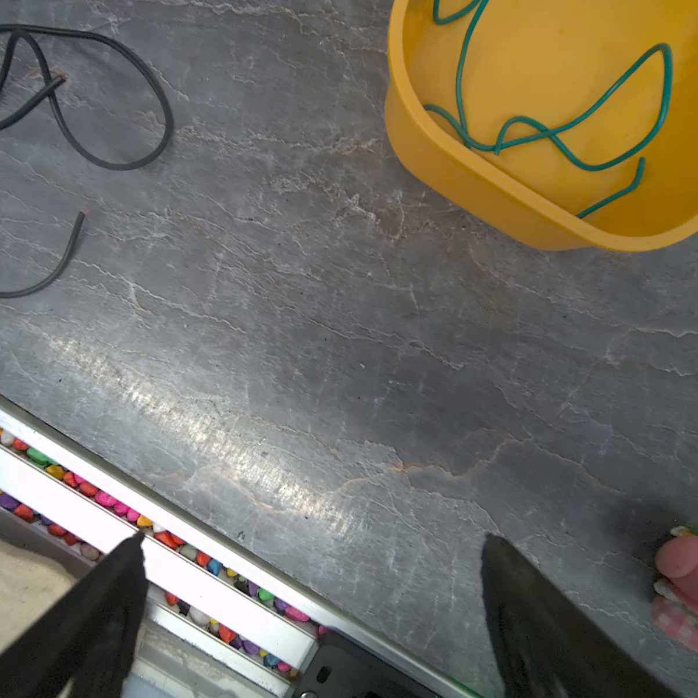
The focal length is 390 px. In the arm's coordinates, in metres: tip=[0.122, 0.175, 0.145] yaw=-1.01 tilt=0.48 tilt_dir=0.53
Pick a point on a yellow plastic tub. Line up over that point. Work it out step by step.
Yellow plastic tub: at (552, 52)
Where the gripper would land: (305, 429)
Gap right in the image ≈ 0.144 m
Gap up in the image ≈ 0.203 m
Image right, in the arm's axes = (cos(yaw), sin(yaw)) = (cos(-1.01), sin(-1.01)) = (0.532, -0.847)
Image up, in the arm's axes = (-sin(yaw), cos(yaw)) = (0.847, 0.532)
Move = gap right × image right + gap up × image up = 0.144 × (0.532, -0.847) + 0.203 × (0.847, 0.532) = (0.249, -0.014) m
New position = tip + move = (0.122, 0.175) + (0.249, -0.014) = (0.371, 0.161) m
Length of the move = √(0.249² + (-0.014)²) = 0.249 m
Lined up to begin with (within 0.02 m)? 0.249 ≥ 0.02, so no
